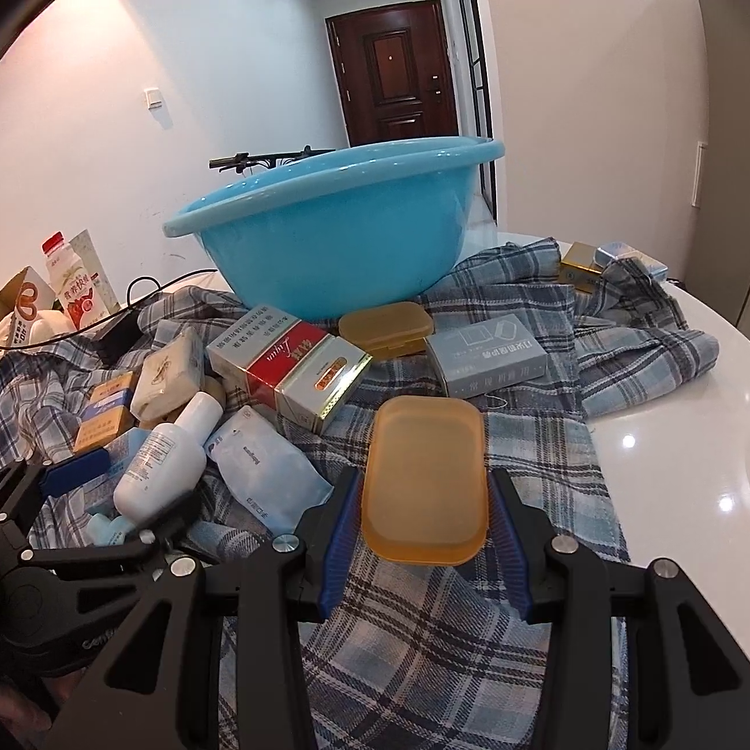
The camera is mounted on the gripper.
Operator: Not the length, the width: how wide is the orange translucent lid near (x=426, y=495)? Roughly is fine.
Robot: Approx. 0.04m.
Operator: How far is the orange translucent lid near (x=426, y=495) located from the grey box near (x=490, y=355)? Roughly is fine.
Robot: Approx. 0.11m.
